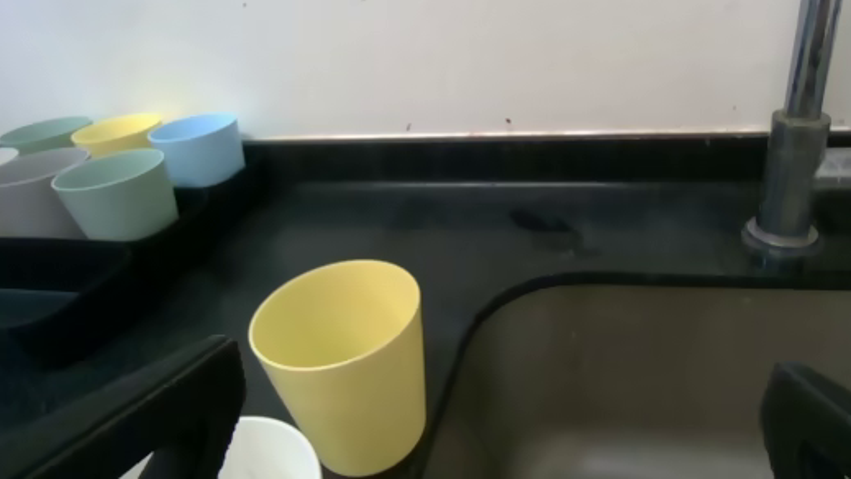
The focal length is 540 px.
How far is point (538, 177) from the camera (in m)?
0.496
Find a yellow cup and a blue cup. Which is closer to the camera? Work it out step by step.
Yellow cup: pixel (335, 325), depth ~ 27.5 cm
Blue cup: pixel (197, 141), depth ~ 46.7 cm
Compare the depths: 27.5 < 46.7
Answer: yellow cup
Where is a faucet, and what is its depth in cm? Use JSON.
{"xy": [809, 168], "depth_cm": 34.8}
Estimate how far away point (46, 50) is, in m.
0.559
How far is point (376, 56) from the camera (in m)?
0.490
